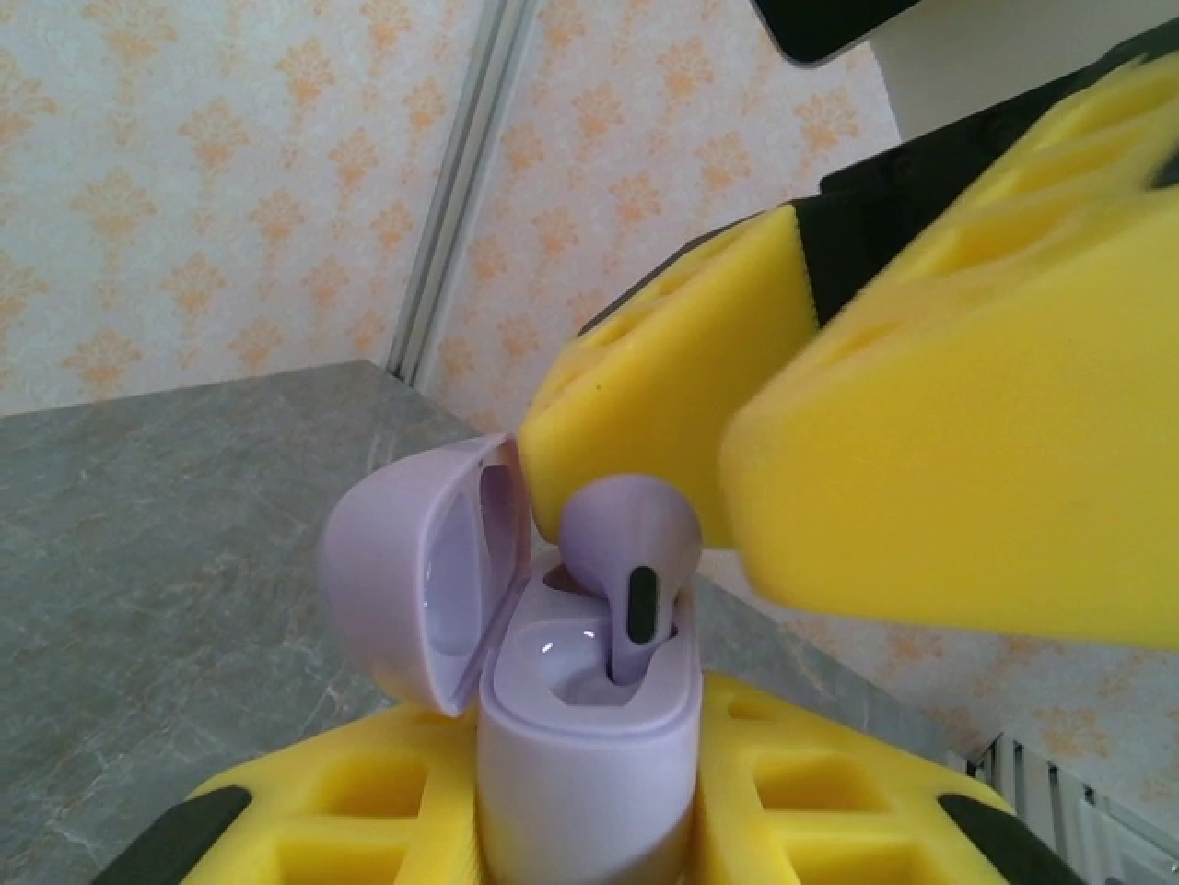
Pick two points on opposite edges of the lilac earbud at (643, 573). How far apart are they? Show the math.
Actual size: about 1.9 cm
Opposite edges: (603, 478), (668, 632)
Size in the image = sqrt((668 - 603)^2 + (632 - 478)^2) = 167 px
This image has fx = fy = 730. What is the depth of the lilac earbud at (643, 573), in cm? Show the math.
Distance from the camera = focal length * actual size / size in the image = 730 * 1.9 / 167 = 8.3 cm
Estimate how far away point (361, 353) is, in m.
0.834
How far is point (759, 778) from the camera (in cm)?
7.0
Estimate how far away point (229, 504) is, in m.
0.537
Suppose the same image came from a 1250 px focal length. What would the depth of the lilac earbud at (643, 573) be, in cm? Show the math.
Distance from the camera = focal length * actual size / size in the image = 1250 * 1.9 / 167 = 14.2 cm
